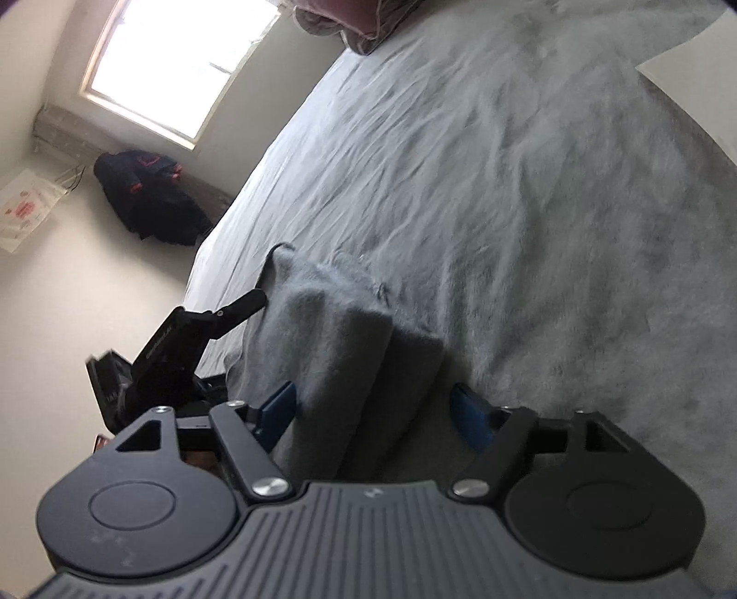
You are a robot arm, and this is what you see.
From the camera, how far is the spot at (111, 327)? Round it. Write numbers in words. Six feet.
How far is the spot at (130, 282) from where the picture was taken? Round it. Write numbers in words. Six feet.
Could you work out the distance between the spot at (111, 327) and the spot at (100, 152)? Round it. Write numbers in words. Five feet.
